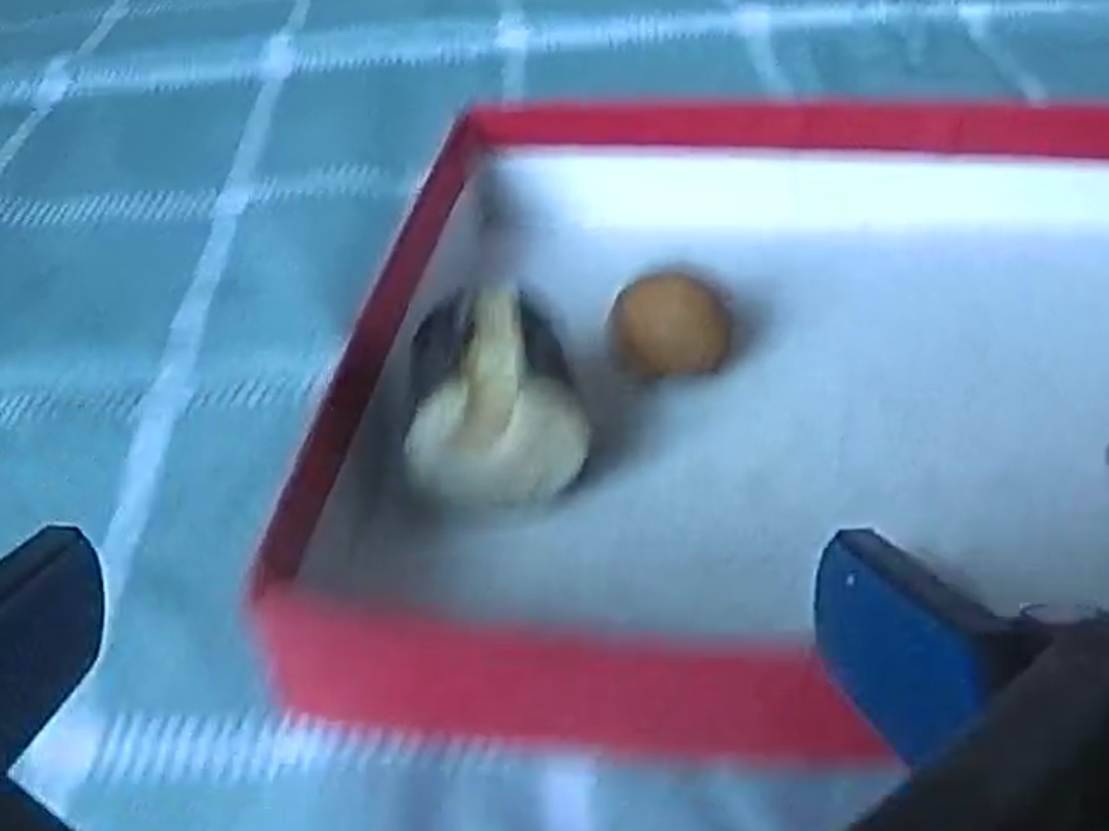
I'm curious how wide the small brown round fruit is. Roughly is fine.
~3 cm
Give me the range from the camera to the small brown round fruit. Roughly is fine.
~27 cm
